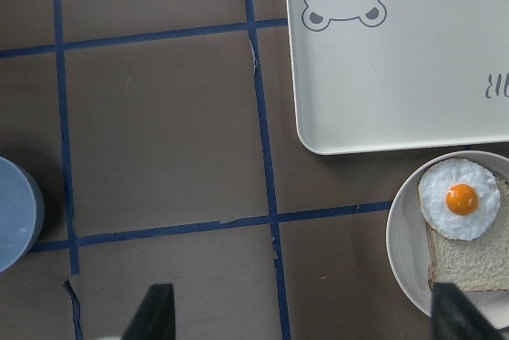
Right or left: which way to slide the gripper toward the bread at [487, 263]? Format: JSON
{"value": "right"}

how much do i slide the jaws over and up or down so they're lined up on the plate at [503, 309]
In inches, please. Format: JSON Use signs: + is right and down.
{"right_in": 10.1, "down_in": 6.4}

How far forward of the tool tip is the bread at [487, 263], along the tool axis? In inches, please. Format: JSON
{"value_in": 11.9}

Is the gap between the fingertips and the egg at [459, 195] smaller than 6 in? Format: JSON
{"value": false}

Tell me how much farther the gripper must advance to line up with the plate at [503, 309]. In inches, please. Format: JSON
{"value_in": 11.7}

